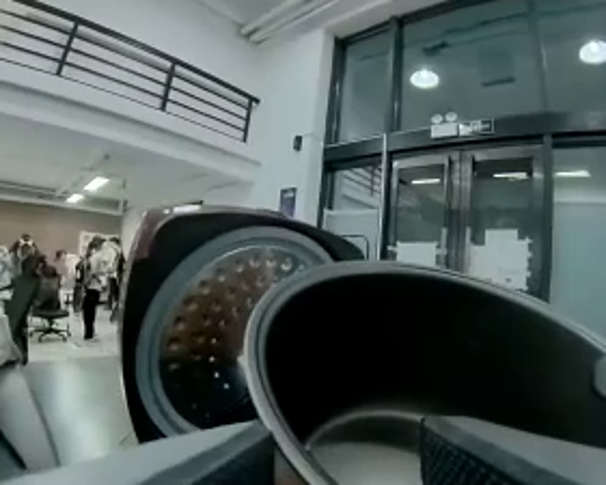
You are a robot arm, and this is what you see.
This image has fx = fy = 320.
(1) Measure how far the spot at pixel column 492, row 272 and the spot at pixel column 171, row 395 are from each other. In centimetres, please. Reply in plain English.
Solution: 296 cm
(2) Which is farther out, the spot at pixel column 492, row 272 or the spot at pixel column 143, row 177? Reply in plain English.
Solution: The spot at pixel column 143, row 177 is deeper.
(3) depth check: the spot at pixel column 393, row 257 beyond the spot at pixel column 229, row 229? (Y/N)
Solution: Y
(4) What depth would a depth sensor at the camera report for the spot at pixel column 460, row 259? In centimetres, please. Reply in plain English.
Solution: I'd say 281 cm.
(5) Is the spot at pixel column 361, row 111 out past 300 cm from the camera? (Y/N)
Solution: Y
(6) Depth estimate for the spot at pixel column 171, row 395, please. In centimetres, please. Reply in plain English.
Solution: 25 cm or so.
